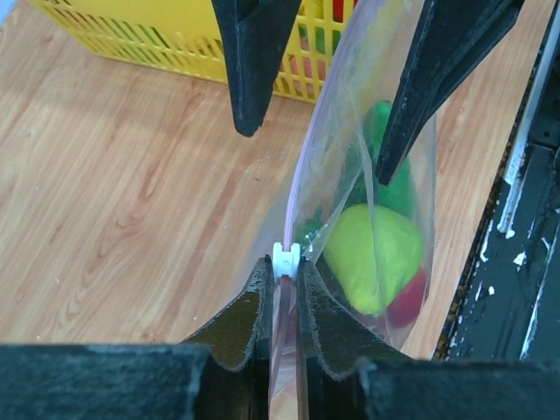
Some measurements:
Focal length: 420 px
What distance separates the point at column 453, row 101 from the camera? 47.0 cm
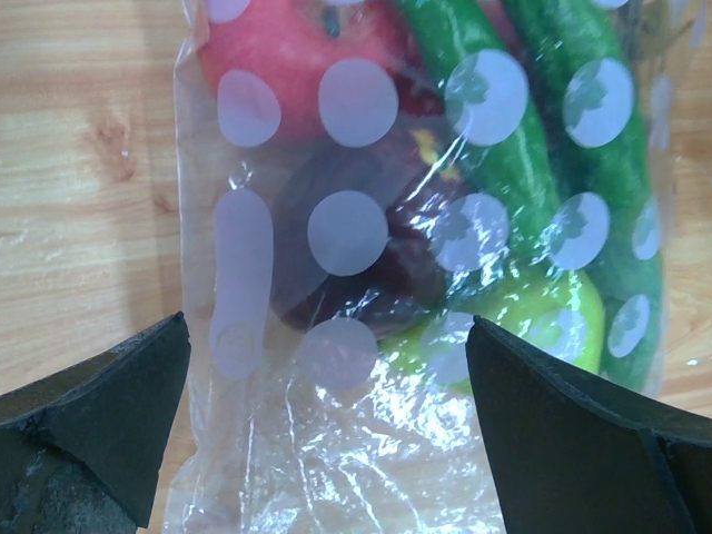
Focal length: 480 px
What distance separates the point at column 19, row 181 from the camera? 18.9 cm
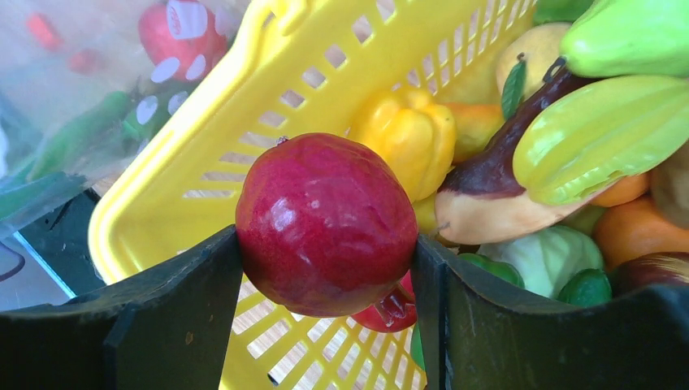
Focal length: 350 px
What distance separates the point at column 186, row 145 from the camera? 15.7 cm
